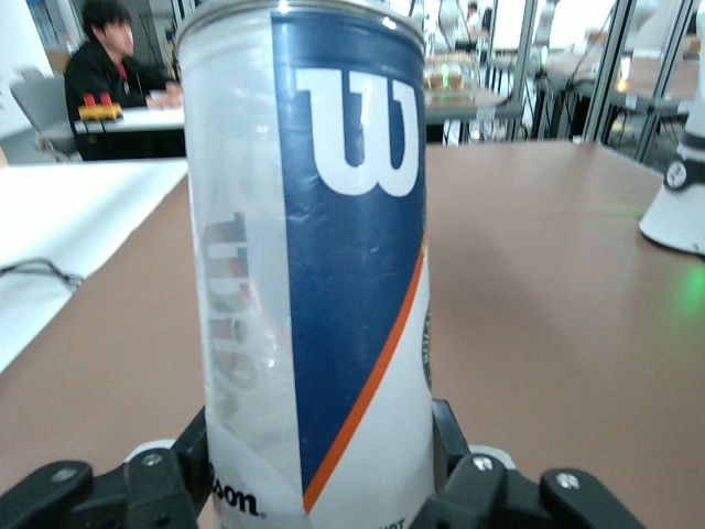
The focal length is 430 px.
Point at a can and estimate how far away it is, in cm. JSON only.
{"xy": [304, 88], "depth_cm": 9.9}
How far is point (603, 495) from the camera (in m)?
0.10
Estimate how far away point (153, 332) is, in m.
0.57
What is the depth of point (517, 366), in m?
0.49
